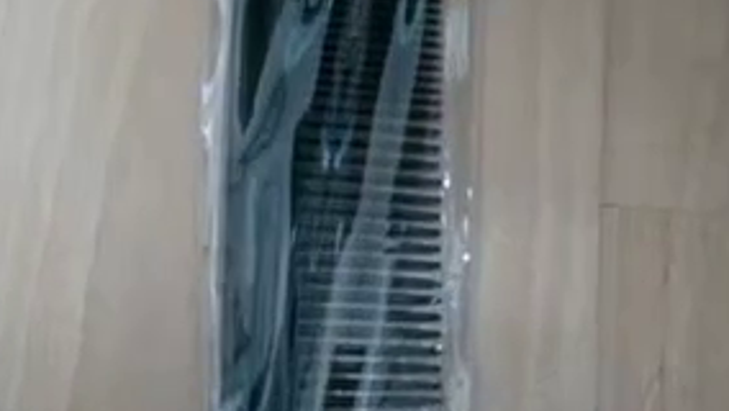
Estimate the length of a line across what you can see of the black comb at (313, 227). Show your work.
True span ~ 2.8 cm
Endpoints: (222, 227), (450, 227)
Span in pixels = 450 - 222 = 228 px
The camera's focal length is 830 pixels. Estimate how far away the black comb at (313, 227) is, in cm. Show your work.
Depth = focal length * true span / span in pixels = 830 * 2.8 / 228 = 10.2 cm
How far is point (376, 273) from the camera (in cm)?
9.9
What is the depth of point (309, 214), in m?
0.098
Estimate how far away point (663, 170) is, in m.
0.111
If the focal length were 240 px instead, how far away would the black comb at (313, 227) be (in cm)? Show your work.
Depth = focal length * true span / span in pixels = 240 * 2.8 / 228 = 2.9 cm
